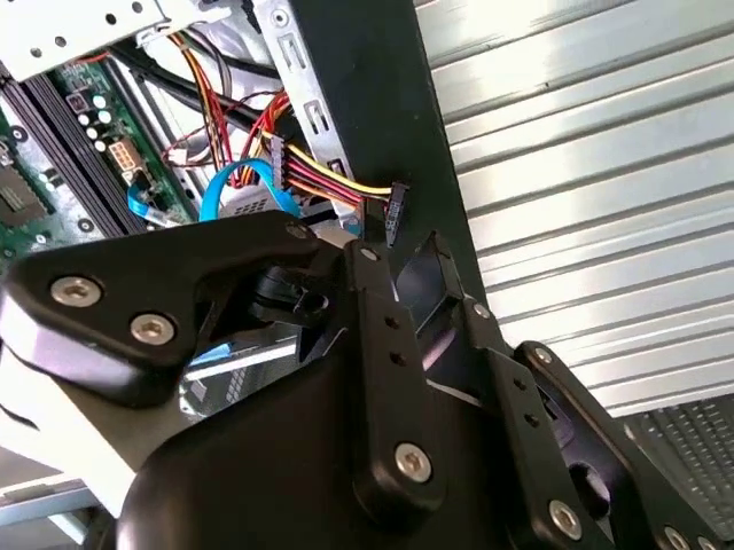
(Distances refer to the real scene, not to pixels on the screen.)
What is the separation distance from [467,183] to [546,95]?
82 mm

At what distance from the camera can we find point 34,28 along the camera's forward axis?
14.9 cm

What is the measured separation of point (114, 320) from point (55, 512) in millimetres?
305

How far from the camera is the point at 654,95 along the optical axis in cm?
31.7

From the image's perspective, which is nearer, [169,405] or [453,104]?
[169,405]

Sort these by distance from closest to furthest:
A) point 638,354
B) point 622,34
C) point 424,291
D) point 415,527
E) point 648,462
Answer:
point 415,527 → point 648,462 → point 424,291 → point 622,34 → point 638,354

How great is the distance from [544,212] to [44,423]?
0.363 m

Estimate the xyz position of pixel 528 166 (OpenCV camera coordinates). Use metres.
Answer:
(0.124, -0.081, 0.345)

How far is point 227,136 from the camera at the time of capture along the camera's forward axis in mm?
254

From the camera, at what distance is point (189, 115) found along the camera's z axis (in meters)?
0.315

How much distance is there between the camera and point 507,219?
370mm

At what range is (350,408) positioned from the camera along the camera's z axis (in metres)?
0.076

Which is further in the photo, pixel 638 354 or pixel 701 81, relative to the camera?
pixel 638 354

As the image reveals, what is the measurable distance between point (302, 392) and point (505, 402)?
4.0cm

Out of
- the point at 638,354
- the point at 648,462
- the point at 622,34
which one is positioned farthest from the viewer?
the point at 638,354

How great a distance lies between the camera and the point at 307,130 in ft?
0.535

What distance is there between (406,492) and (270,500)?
18mm

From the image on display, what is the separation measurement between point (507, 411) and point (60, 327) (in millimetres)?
76

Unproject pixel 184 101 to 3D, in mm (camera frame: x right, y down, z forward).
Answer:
(-107, -102, 267)

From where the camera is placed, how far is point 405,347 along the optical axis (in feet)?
0.290

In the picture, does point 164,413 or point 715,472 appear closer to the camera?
point 164,413

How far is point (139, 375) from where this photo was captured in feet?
0.214

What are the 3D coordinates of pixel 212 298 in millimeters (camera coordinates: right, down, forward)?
(-31, 5, 92)
